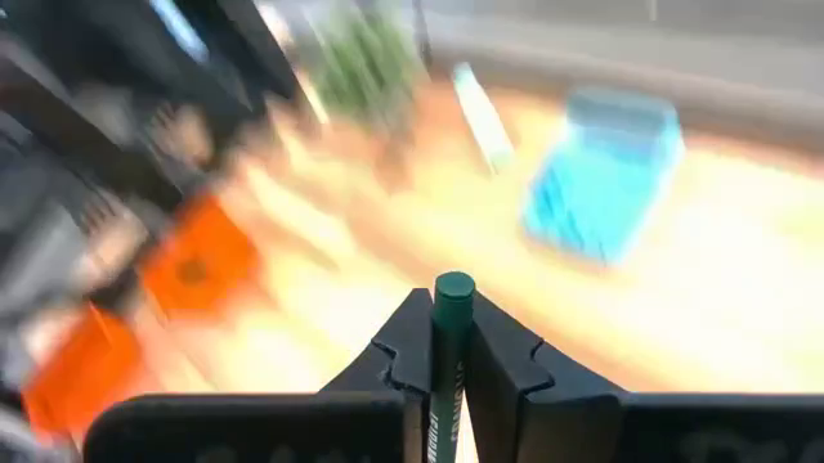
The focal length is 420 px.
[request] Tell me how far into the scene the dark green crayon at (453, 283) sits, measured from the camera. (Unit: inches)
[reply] 3.5 inches
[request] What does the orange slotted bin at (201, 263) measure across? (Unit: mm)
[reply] 153 millimeters
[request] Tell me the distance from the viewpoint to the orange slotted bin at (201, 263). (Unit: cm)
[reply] 60.2 centimeters
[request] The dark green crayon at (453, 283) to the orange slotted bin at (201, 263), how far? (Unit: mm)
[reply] 601 millimeters
